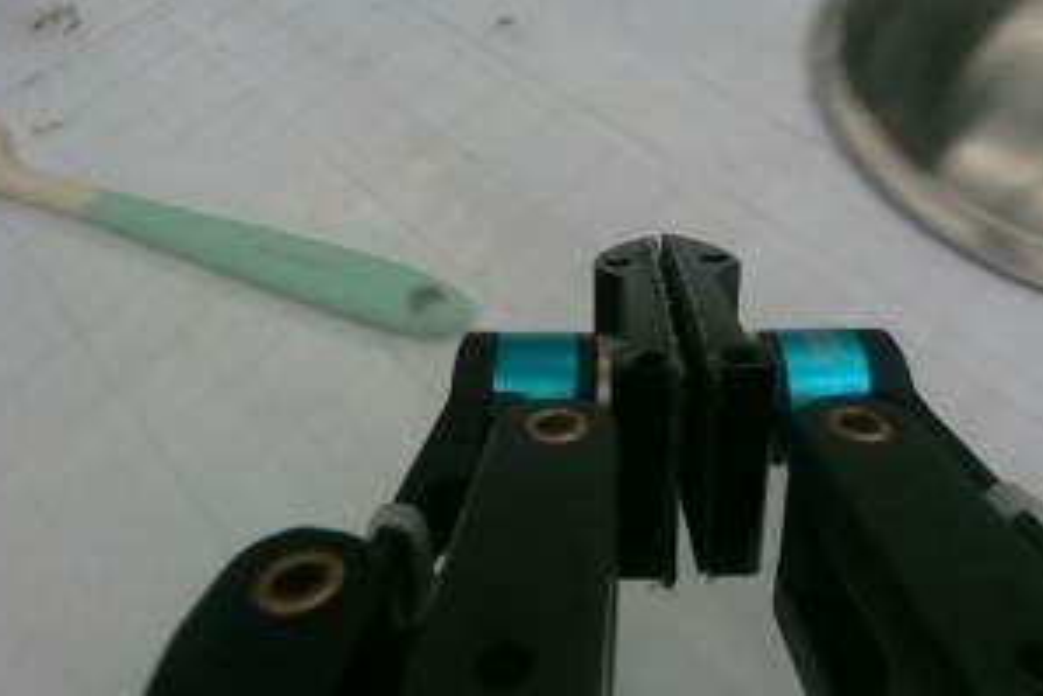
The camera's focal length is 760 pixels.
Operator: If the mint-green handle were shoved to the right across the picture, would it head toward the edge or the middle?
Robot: the middle
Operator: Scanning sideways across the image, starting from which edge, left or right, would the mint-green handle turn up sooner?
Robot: left
